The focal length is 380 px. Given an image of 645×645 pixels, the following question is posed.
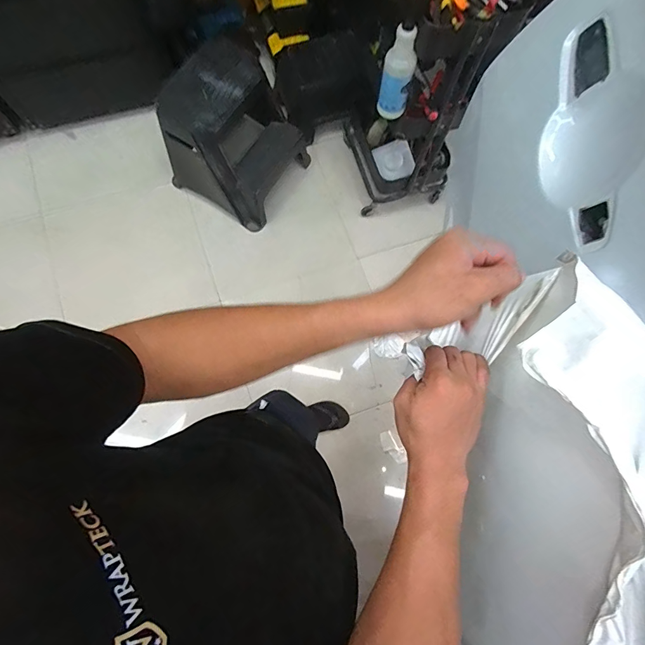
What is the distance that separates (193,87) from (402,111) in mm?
710

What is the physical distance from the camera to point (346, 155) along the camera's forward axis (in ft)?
5.907

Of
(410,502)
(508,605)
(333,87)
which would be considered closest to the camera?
(410,502)

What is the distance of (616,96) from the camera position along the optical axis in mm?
394

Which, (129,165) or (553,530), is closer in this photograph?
(553,530)

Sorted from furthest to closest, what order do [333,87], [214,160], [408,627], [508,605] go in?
[333,87] > [214,160] > [508,605] > [408,627]

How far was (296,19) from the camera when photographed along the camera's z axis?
1.840 m

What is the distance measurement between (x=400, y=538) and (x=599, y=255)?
1.080 ft

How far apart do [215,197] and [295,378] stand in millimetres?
846

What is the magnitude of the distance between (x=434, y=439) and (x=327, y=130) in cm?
175.2

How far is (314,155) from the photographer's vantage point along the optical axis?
1820 millimetres

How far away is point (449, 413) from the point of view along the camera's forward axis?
1.202 feet

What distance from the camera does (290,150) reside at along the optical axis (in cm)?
161.6

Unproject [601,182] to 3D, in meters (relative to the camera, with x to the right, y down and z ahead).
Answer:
(0.275, -0.136, 0.387)

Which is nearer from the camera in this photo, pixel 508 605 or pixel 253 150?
pixel 508 605

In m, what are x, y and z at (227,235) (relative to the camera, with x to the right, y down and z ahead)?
(-0.437, -0.391, 1.765)

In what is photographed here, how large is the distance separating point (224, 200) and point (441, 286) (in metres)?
1.529

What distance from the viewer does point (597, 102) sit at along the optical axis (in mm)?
410

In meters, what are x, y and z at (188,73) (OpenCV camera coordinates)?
(-0.456, -0.837, 1.340)

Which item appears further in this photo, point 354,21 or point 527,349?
point 354,21

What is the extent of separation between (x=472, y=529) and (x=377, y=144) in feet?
4.709

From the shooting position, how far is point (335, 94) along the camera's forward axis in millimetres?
1720

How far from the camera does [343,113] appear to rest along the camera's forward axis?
1.768 meters
